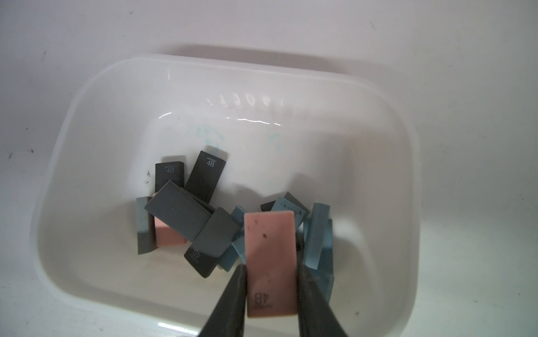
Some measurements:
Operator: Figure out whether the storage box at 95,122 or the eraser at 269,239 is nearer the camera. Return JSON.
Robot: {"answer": "eraser"}
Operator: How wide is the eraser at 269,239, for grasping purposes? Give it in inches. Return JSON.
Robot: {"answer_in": 1.0}
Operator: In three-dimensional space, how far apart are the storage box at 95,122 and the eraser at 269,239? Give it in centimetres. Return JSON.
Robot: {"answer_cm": 16.5}
